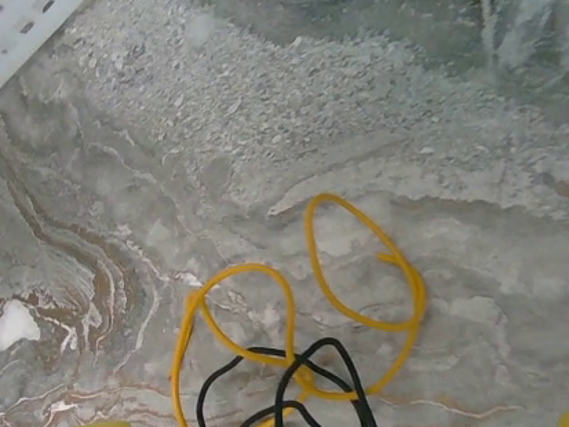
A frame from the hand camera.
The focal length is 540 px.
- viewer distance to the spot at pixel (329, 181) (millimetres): 162
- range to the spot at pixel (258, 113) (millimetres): 178
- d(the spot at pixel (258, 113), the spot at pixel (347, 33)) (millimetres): 38
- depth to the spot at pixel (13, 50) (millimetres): 209
